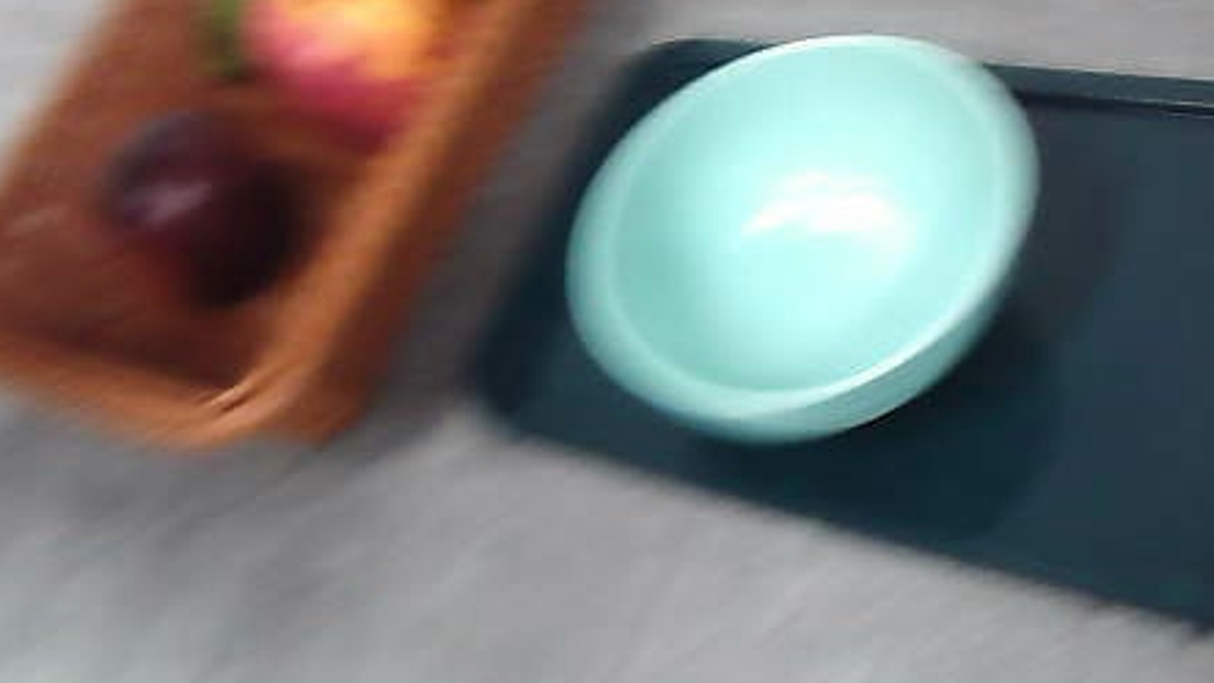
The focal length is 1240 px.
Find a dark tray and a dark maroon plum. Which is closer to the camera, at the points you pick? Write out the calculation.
Dark tray: pixel (1149, 442), depth: about 33.3 cm
Dark maroon plum: pixel (188, 188), depth: about 43.7 cm
Compare the depths: 33.3 < 43.7
Closer to the camera: dark tray
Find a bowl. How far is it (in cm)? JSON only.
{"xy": [794, 243], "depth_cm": 39.5}
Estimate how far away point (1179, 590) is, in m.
0.31
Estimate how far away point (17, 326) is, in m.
0.49
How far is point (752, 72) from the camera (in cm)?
36.8
